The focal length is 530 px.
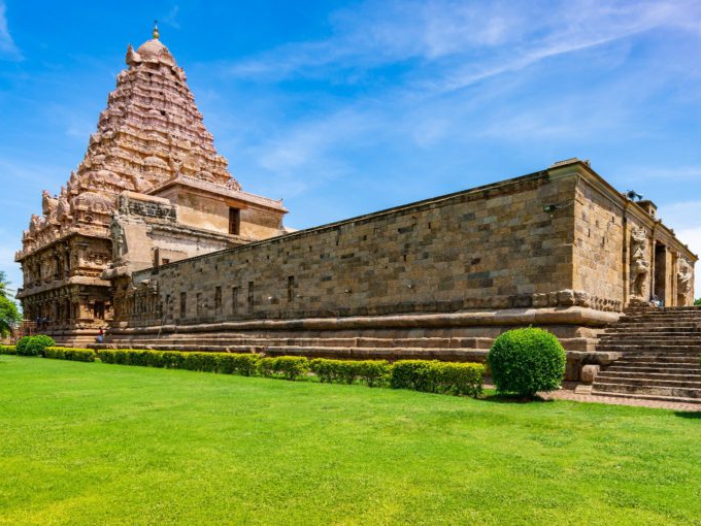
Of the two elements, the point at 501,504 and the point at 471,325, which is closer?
the point at 501,504

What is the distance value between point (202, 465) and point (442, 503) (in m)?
2.69

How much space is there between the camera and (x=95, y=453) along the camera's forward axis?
6.43m

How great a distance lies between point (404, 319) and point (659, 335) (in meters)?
7.16

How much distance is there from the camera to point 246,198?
38.1 metres

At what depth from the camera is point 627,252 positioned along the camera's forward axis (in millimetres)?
14723

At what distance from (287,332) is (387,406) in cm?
1189

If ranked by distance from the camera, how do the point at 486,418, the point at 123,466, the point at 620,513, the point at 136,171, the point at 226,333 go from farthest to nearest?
the point at 136,171 > the point at 226,333 > the point at 486,418 > the point at 123,466 > the point at 620,513

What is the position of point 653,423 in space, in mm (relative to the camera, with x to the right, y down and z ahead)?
(4449, 2368, 7252)

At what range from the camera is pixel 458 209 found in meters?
15.3

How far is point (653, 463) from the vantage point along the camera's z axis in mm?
5237

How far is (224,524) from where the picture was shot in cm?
413

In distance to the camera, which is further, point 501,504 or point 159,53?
point 159,53

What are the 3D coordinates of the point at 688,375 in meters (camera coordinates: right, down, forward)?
(6.90, 2.32, 9.99)

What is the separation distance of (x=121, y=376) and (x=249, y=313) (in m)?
7.17

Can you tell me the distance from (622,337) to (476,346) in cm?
366

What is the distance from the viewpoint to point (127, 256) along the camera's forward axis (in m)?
32.5

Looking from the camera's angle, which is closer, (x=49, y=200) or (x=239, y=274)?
(x=239, y=274)

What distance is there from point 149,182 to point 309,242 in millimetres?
28033

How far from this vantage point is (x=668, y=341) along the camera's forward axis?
11.4 metres

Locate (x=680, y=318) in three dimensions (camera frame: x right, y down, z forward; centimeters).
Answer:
(849, 143, 1258)

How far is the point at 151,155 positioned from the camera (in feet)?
152

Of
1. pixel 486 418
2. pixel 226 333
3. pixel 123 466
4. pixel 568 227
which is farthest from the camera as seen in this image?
pixel 226 333
